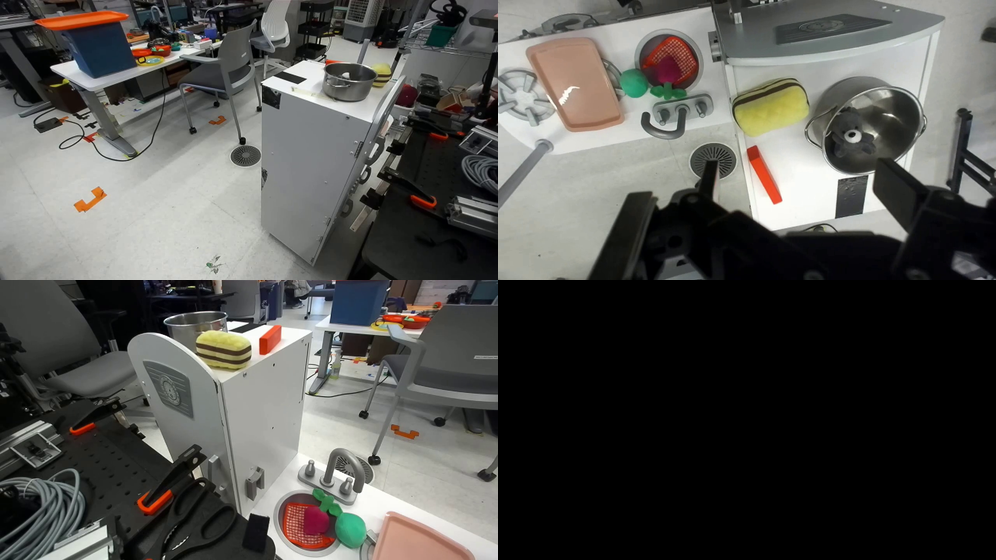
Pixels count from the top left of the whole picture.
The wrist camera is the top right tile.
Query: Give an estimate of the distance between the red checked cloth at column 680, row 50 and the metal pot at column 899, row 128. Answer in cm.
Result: About 53.7 centimetres apart.
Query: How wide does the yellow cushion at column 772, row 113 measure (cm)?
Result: Approximately 5.4 centimetres.
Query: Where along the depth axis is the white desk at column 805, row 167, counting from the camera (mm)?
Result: Estimated at 428 millimetres.
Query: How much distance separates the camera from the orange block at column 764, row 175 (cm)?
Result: Estimated at 38.7 centimetres.
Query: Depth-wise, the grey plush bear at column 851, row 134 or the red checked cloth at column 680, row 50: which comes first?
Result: It looks like the grey plush bear is nearer.
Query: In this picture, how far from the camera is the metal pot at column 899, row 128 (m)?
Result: I'd say 0.357 metres.
